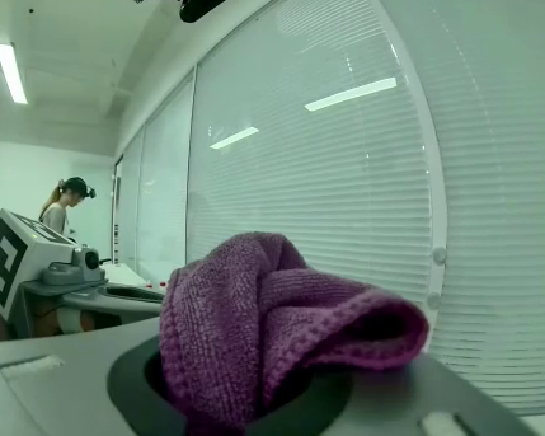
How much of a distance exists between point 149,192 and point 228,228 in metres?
1.168

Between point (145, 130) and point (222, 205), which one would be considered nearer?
point (222, 205)

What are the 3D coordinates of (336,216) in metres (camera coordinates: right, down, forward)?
(0.193, -0.003, 0.580)

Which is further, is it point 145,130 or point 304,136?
point 145,130

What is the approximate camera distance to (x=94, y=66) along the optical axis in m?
1.548

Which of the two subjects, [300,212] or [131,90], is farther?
[131,90]

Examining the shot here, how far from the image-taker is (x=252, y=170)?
780mm

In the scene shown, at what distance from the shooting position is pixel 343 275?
560 mm

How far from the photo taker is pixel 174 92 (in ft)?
4.336

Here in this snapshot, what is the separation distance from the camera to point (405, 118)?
452 millimetres

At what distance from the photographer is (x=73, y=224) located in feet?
7.807

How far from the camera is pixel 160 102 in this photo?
1.457 m

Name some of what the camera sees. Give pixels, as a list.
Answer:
- cloth [261,318]
- person [65,204]

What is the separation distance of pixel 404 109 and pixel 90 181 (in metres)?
4.458

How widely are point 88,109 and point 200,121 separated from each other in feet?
12.554

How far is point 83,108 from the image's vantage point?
7.667ft

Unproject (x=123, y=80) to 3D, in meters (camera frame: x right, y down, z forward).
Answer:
(-2.252, -2.193, 2.043)

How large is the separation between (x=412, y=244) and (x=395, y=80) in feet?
1.516
